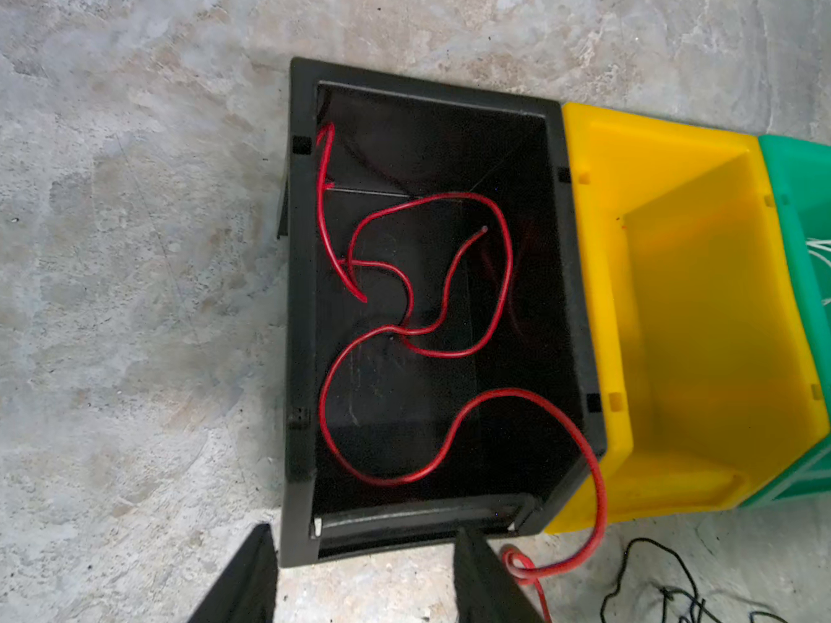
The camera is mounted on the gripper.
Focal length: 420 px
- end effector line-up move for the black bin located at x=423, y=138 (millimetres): 30 to the right / 66 up
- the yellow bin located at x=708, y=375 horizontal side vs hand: right
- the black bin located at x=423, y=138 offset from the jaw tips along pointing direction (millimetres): 143
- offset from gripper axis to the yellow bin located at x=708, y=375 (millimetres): 189 to the right / 45 down
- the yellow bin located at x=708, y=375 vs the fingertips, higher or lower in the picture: higher
